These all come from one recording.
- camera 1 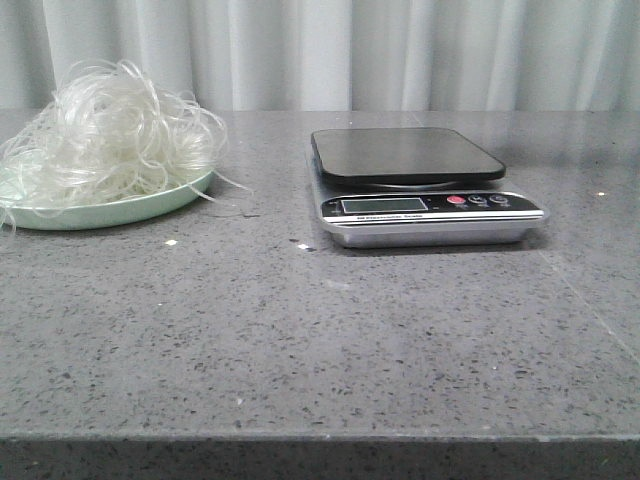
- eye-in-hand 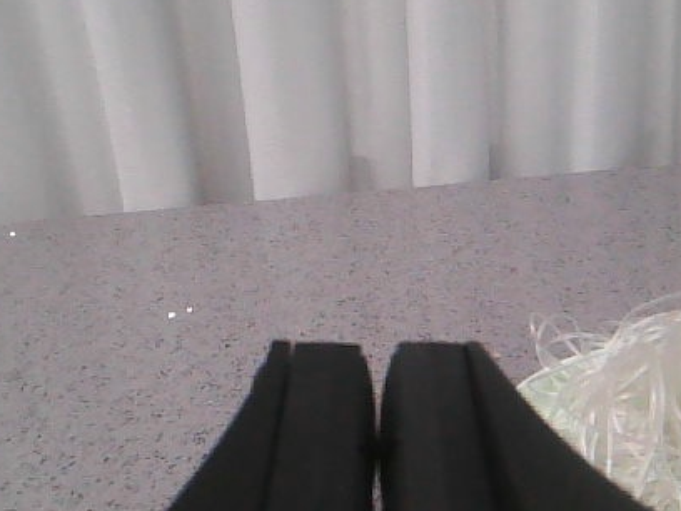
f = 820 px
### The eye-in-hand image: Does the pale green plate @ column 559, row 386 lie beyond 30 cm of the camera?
yes

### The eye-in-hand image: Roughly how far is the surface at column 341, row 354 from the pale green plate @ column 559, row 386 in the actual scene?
roughly 30.5 cm

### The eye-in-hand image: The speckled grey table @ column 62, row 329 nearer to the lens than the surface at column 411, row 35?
yes

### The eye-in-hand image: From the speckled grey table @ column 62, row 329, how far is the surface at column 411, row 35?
roughly 33.5 cm

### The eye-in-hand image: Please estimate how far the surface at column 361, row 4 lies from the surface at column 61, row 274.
roughly 30.7 cm

